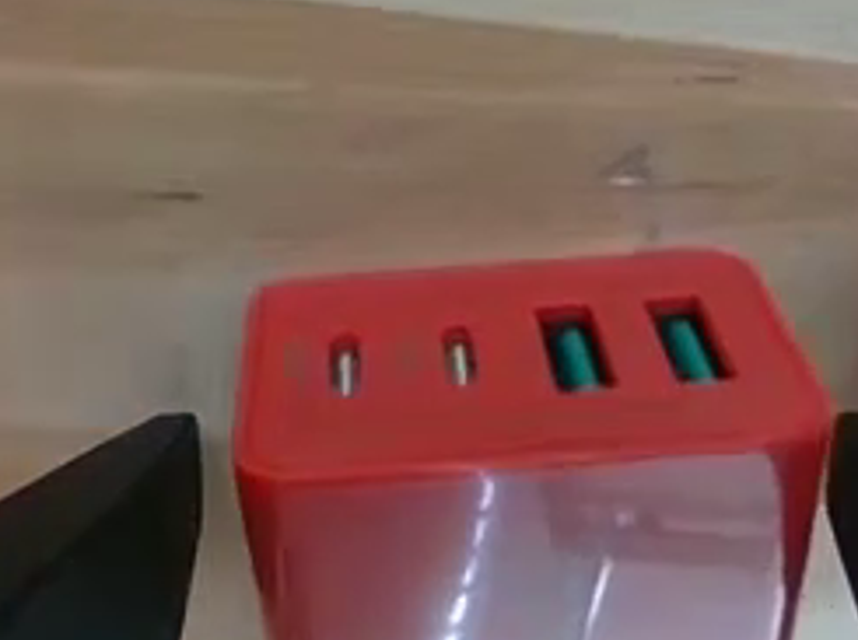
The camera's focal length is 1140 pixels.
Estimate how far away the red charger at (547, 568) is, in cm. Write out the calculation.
Physical size ≈ 4.0 cm
Endpoints: (261, 590), (806, 550)
Apparent size = √((806 - 261)² + (590 - 550)²) = 546 px
Depth = focal length · physical size / apparent size = 1140 · 4.0 / 546 = 8.4 cm
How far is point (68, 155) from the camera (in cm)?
8.7
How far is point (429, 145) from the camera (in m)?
0.088
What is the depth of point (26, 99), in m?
0.084
